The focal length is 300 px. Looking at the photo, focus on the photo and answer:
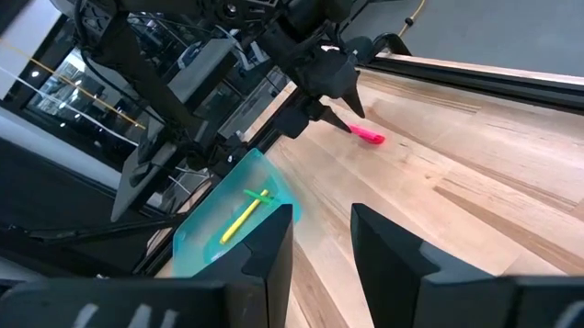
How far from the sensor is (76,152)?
332.3 cm

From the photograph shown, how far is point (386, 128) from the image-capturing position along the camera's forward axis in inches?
18.53

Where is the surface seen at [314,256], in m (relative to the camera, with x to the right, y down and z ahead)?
(0.032, 0.130, 0.418)

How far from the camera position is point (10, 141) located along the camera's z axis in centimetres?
292.3

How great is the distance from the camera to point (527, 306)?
0.035 m

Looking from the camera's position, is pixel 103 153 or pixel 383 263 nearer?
pixel 383 263

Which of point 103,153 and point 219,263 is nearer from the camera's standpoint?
point 219,263

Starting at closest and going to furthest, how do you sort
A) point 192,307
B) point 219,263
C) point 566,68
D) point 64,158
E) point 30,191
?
point 192,307 → point 219,263 → point 566,68 → point 30,191 → point 64,158

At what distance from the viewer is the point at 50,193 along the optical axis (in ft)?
9.221

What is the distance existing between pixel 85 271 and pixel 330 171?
0.591 m

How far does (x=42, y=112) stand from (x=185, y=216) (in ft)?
11.555

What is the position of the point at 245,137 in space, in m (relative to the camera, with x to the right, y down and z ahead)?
(-0.127, -0.073, 0.814)

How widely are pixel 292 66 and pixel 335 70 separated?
0.223 ft

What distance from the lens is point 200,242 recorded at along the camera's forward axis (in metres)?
0.639

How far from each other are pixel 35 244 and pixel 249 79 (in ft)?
10.412

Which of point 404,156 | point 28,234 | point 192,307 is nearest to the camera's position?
point 192,307

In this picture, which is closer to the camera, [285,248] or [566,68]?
[285,248]

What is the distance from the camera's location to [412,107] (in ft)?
1.499

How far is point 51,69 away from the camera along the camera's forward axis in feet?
9.528

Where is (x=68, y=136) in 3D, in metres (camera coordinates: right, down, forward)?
(-2.497, -0.308, 3.346)

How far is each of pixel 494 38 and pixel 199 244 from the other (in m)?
1.852

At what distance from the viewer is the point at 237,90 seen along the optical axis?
140.37 inches

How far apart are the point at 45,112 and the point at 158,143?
2970mm
